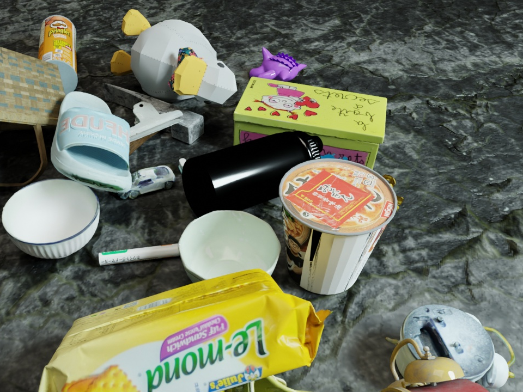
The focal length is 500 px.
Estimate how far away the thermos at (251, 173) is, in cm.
68.6
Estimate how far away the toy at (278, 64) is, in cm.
95.0
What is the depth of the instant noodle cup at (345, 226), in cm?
57.6
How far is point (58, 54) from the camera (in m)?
0.960
